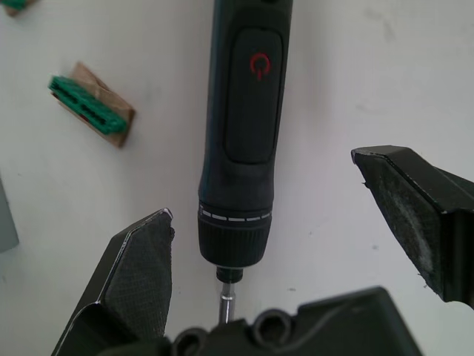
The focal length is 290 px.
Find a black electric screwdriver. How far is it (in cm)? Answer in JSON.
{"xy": [250, 31], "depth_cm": 11.0}
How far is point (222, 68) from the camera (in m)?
0.115
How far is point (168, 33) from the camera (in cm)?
15.1
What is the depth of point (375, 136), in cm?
14.7
